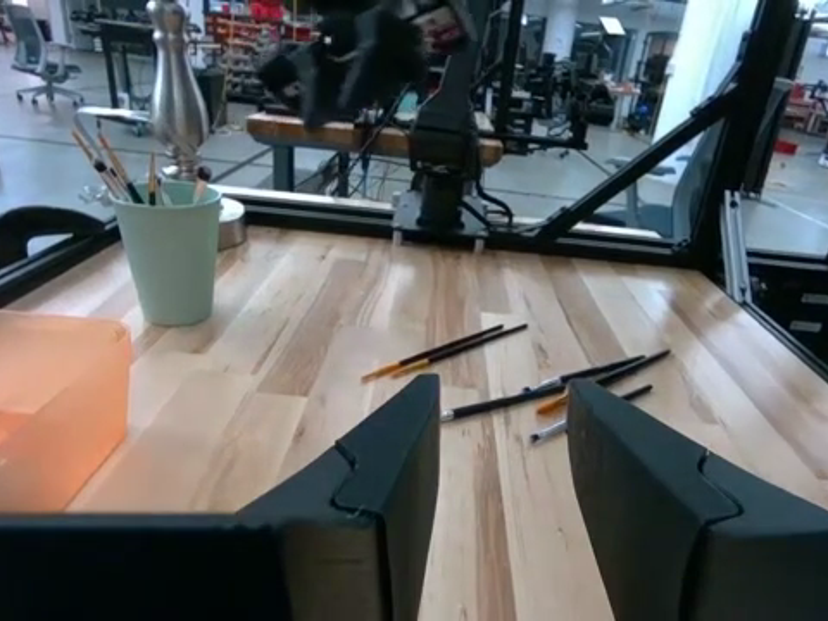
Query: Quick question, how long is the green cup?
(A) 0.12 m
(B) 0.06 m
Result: (A)
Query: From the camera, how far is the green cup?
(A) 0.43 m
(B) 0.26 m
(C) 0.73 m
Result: (A)
